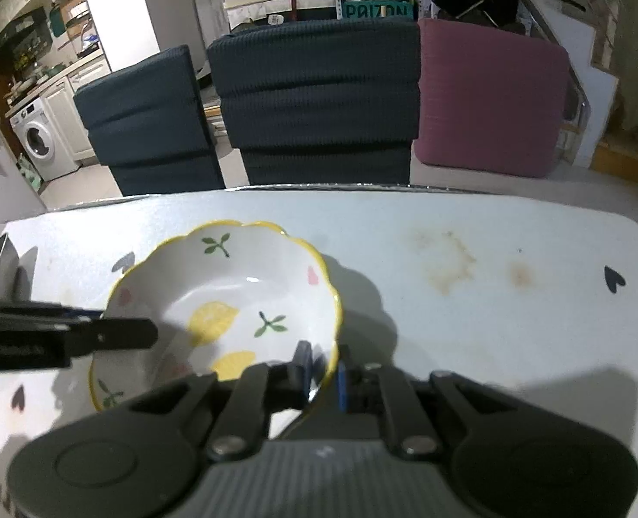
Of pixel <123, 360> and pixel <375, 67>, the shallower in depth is pixel <123, 360>.
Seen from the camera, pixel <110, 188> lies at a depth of 1.832 metres.
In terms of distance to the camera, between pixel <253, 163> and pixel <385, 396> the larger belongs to pixel <253, 163>.
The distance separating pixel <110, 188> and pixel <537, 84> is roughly 2.557 metres.
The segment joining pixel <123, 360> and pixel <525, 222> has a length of 0.308 metres.
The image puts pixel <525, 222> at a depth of 0.234 metres.
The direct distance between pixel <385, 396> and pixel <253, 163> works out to 0.665 metres.
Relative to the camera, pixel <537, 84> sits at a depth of 1.071 metres.
